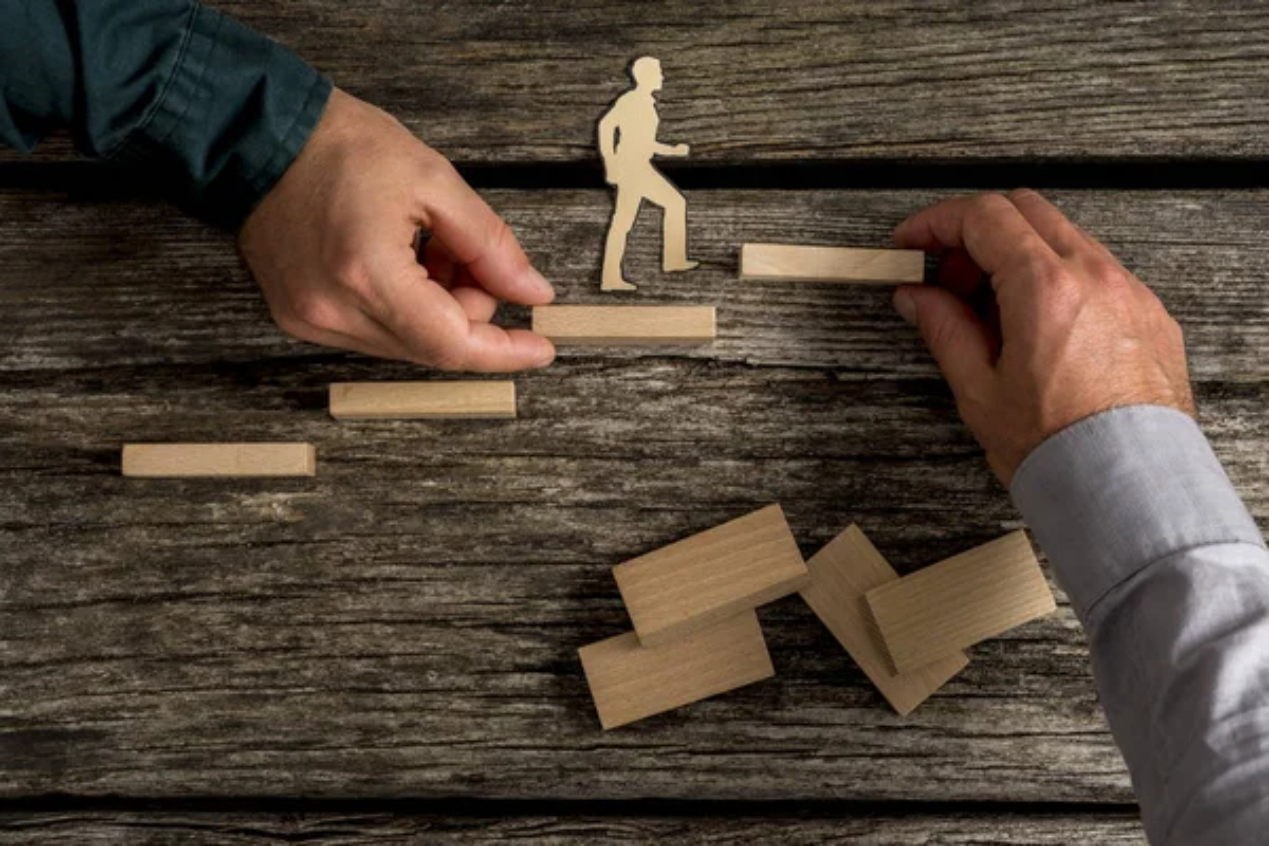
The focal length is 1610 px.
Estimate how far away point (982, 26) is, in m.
0.662
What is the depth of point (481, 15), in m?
0.664
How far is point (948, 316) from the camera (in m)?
0.614
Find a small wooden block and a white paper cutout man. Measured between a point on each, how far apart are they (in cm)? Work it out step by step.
Small wooden block: pixel (218, 460), depth ≈ 62.2 cm
White paper cutout man: pixel (639, 174), depth ≈ 64.9 cm
Difference across the image ≈ 19.9 cm
Depth difference = 64.9 - 62.2 = 2.7 cm
Distance = √(difference across the image² + depth difference²) = √(19.9² + 2.7²) = 20.1 cm
